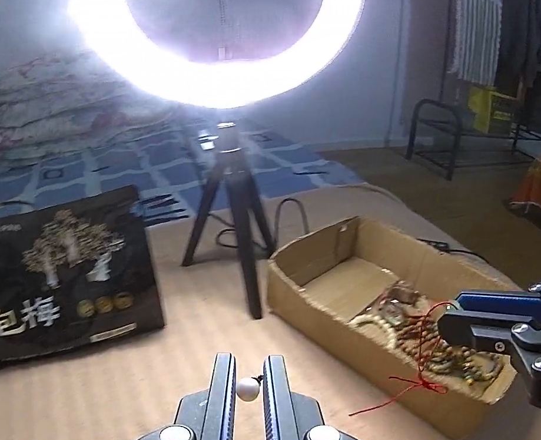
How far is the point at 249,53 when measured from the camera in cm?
31.4

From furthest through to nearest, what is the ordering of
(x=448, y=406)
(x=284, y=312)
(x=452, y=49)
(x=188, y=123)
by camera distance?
(x=452, y=49) > (x=188, y=123) > (x=284, y=312) > (x=448, y=406)

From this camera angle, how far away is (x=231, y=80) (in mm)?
320

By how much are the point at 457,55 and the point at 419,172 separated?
700 mm

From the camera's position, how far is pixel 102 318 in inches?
12.34

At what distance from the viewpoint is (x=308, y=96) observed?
1.828 meters

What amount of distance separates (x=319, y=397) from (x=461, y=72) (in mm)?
1963

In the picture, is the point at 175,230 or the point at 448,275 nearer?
the point at 448,275

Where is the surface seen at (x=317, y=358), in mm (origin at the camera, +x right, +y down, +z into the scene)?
(46, 130, 327)

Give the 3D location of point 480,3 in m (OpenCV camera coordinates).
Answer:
(1.173, -1.259, 1.513)

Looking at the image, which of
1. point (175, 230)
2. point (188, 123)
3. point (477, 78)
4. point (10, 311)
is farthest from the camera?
point (477, 78)

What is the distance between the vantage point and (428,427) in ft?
0.834

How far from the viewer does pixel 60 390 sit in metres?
0.268

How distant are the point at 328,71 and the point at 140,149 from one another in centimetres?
123.9

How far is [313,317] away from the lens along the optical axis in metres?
0.319

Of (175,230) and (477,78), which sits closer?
(175,230)

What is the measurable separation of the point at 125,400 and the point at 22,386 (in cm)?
11.4

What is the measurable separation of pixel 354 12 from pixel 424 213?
1241mm

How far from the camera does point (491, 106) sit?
1819mm

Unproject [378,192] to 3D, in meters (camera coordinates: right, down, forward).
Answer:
(0.213, -0.058, 0.699)

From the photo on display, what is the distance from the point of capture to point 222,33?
30.0cm

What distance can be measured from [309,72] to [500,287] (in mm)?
300

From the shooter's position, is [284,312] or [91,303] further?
[284,312]
